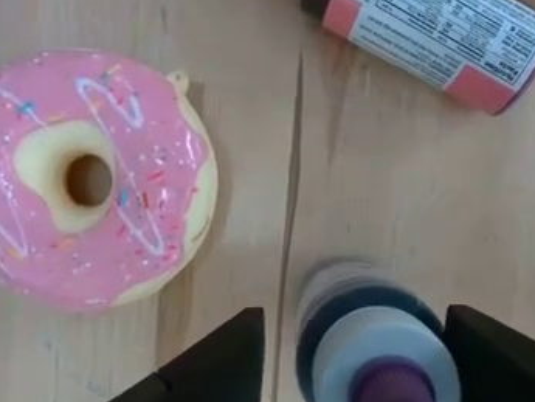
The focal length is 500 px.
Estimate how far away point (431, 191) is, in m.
0.184
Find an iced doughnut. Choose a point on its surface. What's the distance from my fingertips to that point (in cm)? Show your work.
Where the fingertips would meet: pixel (367, 332), depth: about 10.9 cm
Iced doughnut: pixel (84, 168), depth: about 17.3 cm
Forward = object depth - fingertip depth = 17.3 - 10.9 = 6.4 cm
Right of the fingertips: about -9.2 cm
Down from the fingertips: about -4.5 cm
Distance = sqrt(forward^2 + right^2 + down^2) = sqrt(6.4^2 + (-9.2)^2 + (-4.5)^2) = 12.1 cm
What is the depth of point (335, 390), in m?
0.091
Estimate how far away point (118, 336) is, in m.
0.183
